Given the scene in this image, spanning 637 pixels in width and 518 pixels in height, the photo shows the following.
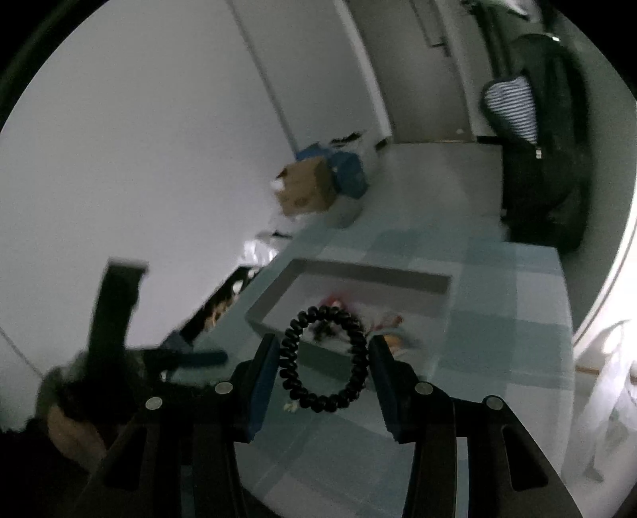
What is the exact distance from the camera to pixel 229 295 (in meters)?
1.064

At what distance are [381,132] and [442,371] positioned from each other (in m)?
2.570

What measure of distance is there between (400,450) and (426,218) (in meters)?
1.117

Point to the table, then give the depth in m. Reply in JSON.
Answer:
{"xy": [498, 319], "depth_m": 0.201}

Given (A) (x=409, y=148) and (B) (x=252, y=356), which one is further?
(A) (x=409, y=148)

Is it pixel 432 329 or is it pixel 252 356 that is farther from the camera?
pixel 252 356

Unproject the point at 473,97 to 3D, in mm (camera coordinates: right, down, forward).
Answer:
(1322, -1594, 1431)

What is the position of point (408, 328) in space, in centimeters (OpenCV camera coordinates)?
(8.4, 5.1, 23.3)

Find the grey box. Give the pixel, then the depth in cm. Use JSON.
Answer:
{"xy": [370, 275], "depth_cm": 24.3}

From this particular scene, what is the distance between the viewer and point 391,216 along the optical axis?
119.7 centimetres

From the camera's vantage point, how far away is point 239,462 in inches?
6.82

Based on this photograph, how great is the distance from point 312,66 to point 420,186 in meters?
1.160

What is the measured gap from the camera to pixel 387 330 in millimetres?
232

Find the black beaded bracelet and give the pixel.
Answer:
[323,361]

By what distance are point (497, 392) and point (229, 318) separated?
340 millimetres

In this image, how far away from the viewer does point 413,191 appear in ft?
4.351

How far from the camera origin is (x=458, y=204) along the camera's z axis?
43.12 inches

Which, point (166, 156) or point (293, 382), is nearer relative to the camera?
point (293, 382)

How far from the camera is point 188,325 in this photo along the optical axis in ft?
3.200

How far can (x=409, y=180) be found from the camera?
145.0cm
